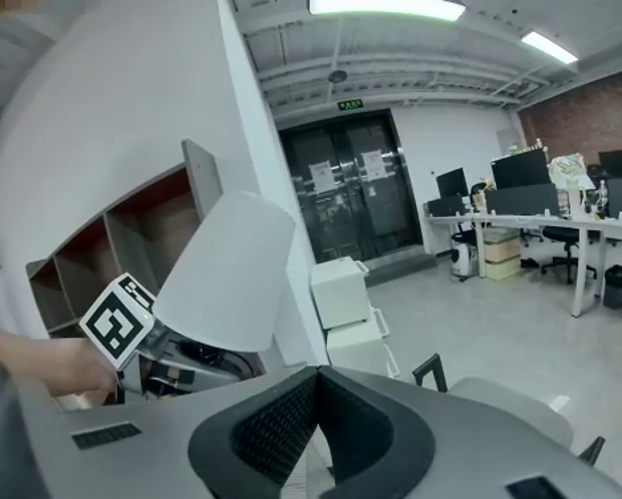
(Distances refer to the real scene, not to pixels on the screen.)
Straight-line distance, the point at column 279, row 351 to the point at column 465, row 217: 2.6 m.
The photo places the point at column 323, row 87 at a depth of 2.4 m.
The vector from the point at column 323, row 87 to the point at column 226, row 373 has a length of 3.2 m.
